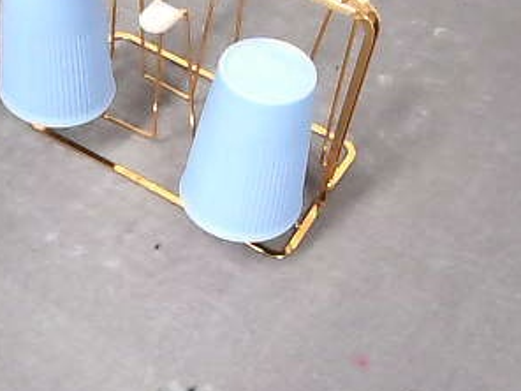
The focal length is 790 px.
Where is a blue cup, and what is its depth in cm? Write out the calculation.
Position in the image: (57, 76)
Opposite edges: (0, 28), (106, 28)
Size in the image = 106 - 0 = 106 px
Actual size: about 6.3 cm
Distance from the camera = focal length * actual size / size in the image = 790 * 6.3 / 106 = 47.0 cm
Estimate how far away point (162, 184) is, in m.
0.580
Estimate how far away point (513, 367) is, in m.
0.515
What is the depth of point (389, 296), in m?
0.539
